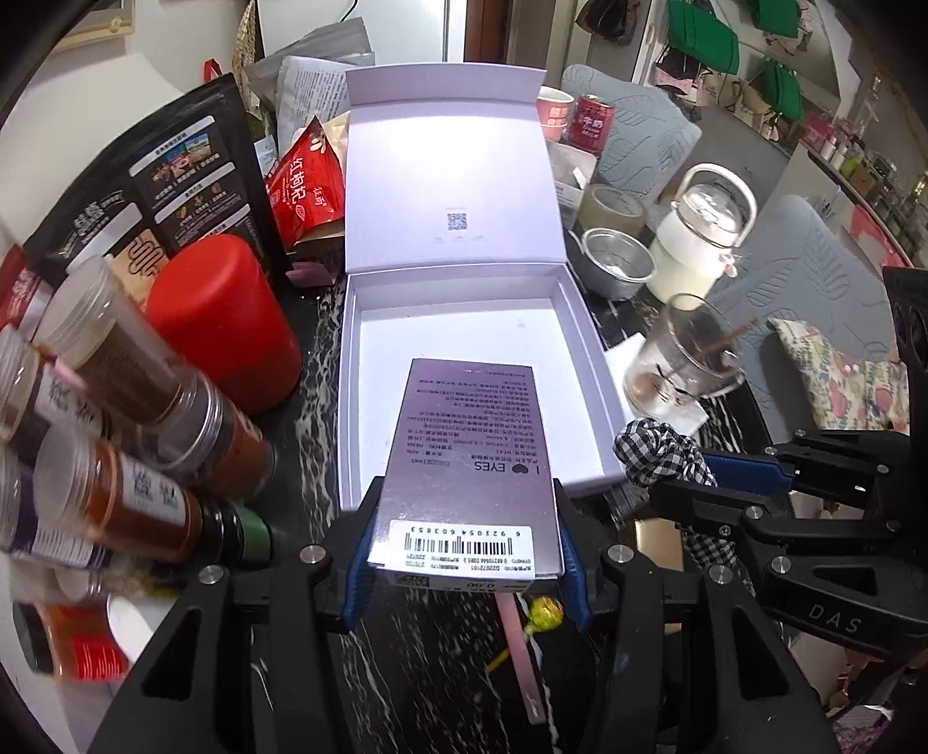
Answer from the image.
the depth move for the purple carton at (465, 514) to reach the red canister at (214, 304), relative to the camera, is farther
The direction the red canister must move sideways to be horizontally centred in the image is right.
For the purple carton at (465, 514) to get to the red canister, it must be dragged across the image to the left.
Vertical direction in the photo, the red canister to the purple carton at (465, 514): down.
